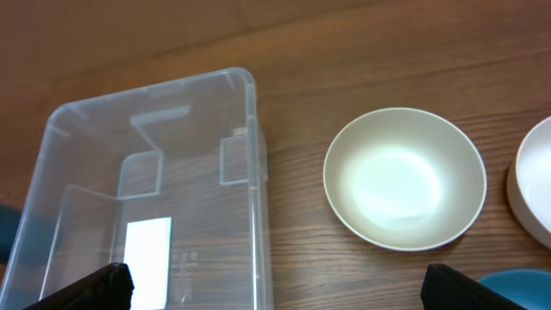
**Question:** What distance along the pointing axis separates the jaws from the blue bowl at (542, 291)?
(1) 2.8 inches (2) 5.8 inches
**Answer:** (2) 5.8 inches

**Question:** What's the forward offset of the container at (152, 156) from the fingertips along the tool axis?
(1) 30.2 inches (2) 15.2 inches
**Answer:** (2) 15.2 inches

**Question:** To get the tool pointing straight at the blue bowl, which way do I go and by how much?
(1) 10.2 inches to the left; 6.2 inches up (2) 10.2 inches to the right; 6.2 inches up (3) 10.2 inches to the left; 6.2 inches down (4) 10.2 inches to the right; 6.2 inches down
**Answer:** (4) 10.2 inches to the right; 6.2 inches down

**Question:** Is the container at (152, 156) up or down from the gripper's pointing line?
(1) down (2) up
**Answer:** (1) down

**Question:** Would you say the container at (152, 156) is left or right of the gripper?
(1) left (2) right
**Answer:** (1) left

